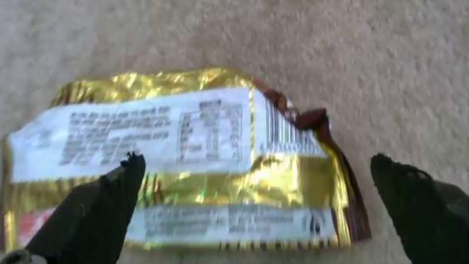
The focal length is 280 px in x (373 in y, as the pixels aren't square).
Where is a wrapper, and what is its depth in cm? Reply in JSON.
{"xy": [248, 172], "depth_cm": 14.3}
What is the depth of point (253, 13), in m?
0.173
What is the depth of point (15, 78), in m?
0.183
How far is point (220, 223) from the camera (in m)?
0.146
